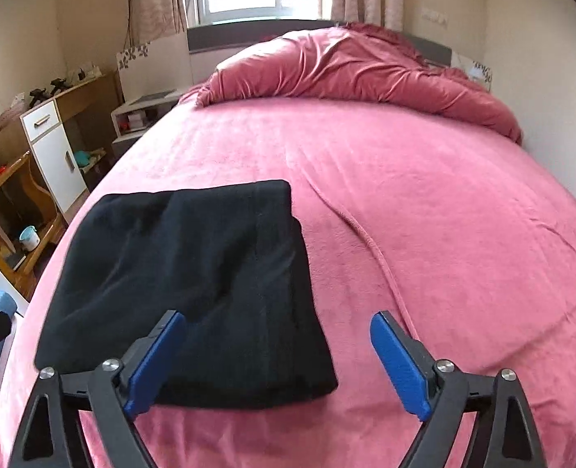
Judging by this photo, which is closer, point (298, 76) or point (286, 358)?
point (286, 358)

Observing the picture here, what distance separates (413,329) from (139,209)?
31.1 centimetres

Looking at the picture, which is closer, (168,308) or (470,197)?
(168,308)

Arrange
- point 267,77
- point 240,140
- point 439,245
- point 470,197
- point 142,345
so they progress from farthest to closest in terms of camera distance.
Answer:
1. point 267,77
2. point 240,140
3. point 470,197
4. point 439,245
5. point 142,345

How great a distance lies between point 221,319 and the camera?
0.174 meters

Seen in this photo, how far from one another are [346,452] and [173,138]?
72.6cm

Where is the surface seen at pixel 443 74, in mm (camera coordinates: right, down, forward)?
(980, -1001, 1113)

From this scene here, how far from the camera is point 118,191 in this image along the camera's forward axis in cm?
42.5

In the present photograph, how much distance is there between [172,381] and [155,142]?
659 mm

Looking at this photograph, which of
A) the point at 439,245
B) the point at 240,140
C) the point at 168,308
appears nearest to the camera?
the point at 168,308

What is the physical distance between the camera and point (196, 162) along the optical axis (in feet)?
1.565

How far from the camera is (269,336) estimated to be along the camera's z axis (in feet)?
0.498

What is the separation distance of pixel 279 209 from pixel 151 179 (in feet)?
1.146

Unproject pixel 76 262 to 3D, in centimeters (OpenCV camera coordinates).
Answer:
(-21.2, 2.7, 18.7)

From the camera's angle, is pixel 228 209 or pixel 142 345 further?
pixel 228 209

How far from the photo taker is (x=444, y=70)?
46.28 inches

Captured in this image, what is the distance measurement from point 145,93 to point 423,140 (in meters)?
1.729

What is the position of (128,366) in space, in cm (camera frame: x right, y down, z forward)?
(-5.4, 4.5, 6.4)

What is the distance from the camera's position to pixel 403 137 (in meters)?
0.595

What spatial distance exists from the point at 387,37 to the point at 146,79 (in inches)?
63.68

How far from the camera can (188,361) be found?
14.3 cm

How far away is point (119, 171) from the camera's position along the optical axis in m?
0.497

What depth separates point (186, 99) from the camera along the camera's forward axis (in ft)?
3.374
